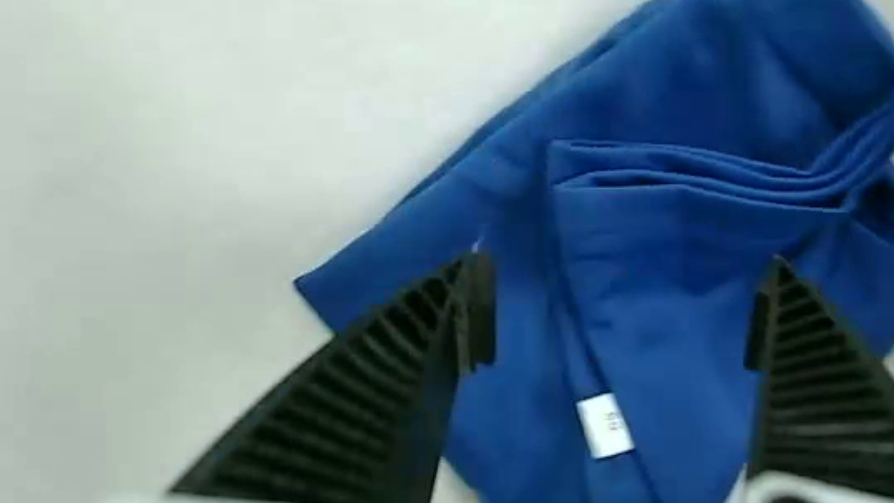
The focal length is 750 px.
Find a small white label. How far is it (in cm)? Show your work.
Position in the image: (606, 425)
Endpoints: (595, 397), (614, 455)
Apparent size = √((614 − 595)² + (455 − 397)²) = 61 px
Actual size ≈ 1.8 cm
Distance = focal length × actual size ÷ apparent size = 750 × 1.8 ÷ 61 = 22.1 cm
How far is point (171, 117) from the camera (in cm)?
24.5
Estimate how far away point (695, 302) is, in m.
0.224
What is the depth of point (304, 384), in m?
0.096
